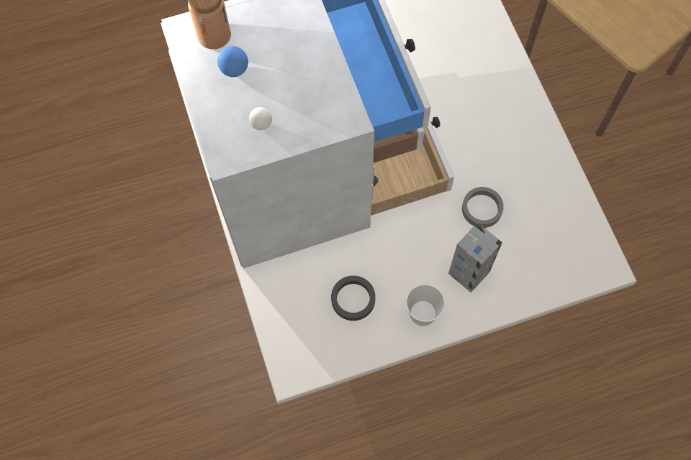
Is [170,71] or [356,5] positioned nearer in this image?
[356,5]

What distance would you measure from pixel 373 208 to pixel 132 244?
1.272 m

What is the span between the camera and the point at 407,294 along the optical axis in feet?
6.502

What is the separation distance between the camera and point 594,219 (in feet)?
6.991

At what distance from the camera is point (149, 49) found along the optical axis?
3.369 meters

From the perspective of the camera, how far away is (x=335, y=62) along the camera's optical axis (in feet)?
5.692

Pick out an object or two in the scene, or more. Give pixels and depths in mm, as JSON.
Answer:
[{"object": "cup", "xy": [425, 304], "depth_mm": 2053}, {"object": "box", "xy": [474, 256], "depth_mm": 1891}]

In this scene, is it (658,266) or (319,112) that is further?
(658,266)

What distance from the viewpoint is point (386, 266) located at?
2.093 metres

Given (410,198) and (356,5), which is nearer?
(356,5)

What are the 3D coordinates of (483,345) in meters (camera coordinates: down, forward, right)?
(0.377, 2.936, 0.450)

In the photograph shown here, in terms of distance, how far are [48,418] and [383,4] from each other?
180.9cm

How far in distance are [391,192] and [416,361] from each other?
0.940 metres

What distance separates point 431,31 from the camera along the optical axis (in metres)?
2.330

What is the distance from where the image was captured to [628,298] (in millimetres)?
2990

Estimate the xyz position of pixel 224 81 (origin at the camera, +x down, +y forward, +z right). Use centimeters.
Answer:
(-28.5, 172.2, -23.2)

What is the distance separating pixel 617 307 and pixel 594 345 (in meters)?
0.158

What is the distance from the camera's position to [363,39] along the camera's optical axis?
1.861 metres
